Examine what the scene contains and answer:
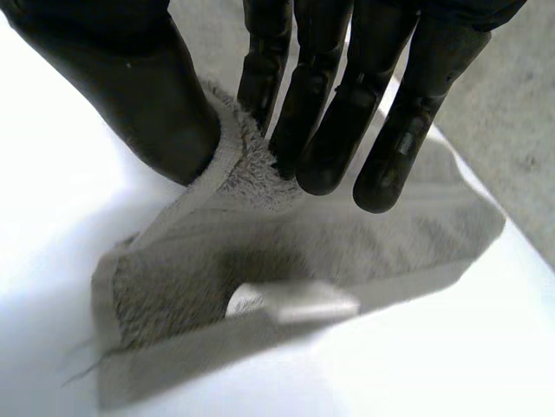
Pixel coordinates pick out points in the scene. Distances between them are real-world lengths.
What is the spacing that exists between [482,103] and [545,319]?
365 mm

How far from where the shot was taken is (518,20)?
540 mm

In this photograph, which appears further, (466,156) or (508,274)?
(466,156)

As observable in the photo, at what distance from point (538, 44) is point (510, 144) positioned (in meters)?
0.153

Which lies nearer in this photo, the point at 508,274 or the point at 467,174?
the point at 508,274

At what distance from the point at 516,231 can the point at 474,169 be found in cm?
12.5

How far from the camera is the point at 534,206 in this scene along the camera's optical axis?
1.788 ft

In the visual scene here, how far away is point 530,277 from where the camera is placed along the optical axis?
450mm

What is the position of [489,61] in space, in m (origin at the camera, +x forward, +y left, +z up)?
(0.572, -0.364, 0.244)

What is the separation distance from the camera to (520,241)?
20.63 inches

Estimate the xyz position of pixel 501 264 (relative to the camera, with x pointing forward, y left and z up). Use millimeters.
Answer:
(412, -276, -72)

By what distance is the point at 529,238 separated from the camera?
553 mm

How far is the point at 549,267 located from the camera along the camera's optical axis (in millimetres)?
534

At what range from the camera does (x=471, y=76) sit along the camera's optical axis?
593 millimetres

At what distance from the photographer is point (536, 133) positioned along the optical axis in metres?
0.535

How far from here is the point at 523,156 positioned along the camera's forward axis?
0.550m

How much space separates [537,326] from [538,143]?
12.30 inches

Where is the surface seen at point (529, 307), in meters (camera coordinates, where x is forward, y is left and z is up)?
(0.384, -0.289, -0.116)

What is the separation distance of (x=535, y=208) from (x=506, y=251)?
0.508 ft

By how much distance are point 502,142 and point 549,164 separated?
74 mm
